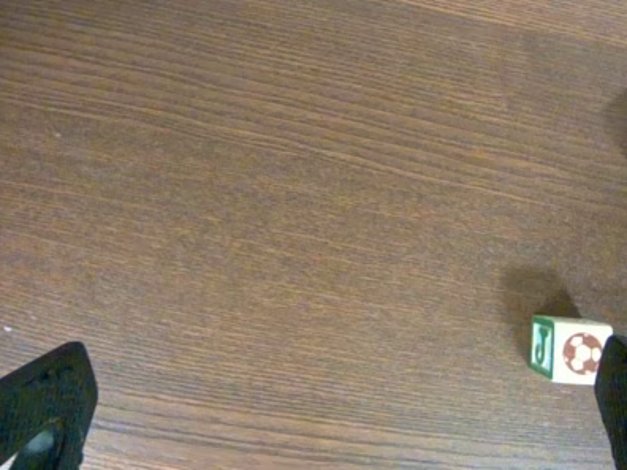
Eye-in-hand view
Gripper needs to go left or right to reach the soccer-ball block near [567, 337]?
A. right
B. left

A.

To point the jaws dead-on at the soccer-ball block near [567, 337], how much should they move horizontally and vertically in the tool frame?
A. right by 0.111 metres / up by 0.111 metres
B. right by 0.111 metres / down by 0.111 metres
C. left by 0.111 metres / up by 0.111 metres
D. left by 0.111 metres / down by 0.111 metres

B.

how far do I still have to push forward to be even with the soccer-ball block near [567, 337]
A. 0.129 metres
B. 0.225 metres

A.

